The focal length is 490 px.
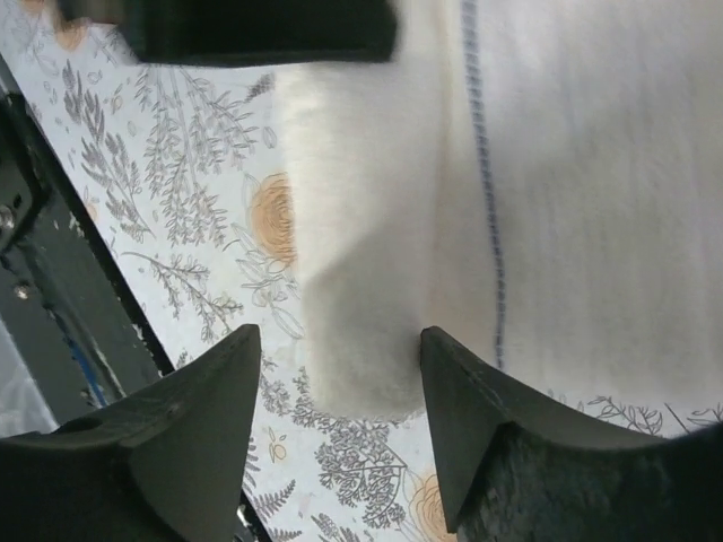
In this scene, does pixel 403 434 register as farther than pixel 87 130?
No

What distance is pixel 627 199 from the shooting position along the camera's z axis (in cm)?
15.8

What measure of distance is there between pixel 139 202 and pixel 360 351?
0.164m

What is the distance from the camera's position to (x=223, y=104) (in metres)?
0.223

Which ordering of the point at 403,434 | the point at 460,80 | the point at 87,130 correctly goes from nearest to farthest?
1. the point at 460,80
2. the point at 403,434
3. the point at 87,130

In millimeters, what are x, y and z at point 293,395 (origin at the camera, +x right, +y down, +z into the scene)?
(-33, 60, 232)

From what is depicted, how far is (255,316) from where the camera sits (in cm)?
23.4

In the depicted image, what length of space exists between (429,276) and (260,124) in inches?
4.06

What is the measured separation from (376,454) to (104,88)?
0.234 m

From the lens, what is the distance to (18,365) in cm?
33.4

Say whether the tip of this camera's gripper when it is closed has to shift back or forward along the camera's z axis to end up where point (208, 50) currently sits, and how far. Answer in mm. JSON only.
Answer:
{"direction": "back", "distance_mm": 35}

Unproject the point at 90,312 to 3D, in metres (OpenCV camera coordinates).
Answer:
(-0.165, 0.025, 0.290)

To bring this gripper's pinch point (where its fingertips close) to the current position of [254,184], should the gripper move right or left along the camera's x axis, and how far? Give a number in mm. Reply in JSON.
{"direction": "left", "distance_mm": 42}

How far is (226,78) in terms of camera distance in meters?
0.221

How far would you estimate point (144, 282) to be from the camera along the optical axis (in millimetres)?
267

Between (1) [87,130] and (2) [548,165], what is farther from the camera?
(1) [87,130]

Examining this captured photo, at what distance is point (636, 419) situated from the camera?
168 millimetres

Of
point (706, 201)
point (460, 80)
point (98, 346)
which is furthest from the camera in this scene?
point (98, 346)

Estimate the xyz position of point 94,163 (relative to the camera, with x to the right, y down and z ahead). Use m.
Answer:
(-0.151, -0.061, 0.270)

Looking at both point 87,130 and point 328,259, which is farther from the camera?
point 87,130

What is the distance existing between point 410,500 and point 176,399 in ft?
0.516

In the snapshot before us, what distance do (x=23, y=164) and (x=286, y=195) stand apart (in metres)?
0.191

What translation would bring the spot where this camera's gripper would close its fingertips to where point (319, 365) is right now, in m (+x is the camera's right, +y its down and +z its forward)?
(-0.008, 0.014, 0.022)

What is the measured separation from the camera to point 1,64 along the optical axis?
298 millimetres

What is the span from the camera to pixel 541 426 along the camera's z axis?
0.241 ft

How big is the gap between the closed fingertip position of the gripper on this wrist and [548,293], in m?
0.077

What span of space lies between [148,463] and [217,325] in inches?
7.43
